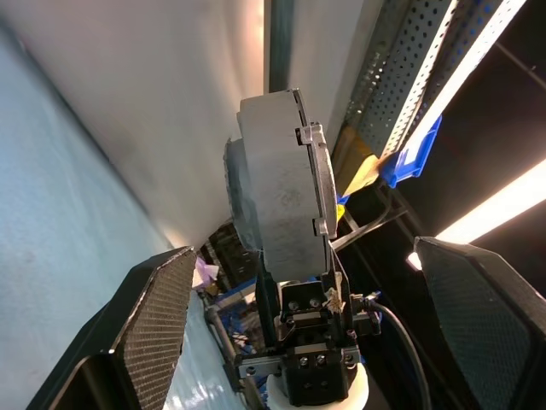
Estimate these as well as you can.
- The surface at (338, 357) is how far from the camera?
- 0.183 m.
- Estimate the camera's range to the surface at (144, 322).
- 0.069 m.
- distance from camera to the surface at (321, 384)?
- 0.185 m.
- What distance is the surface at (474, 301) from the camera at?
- 0.076 m.
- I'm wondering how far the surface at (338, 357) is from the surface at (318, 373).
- 0.014 m.
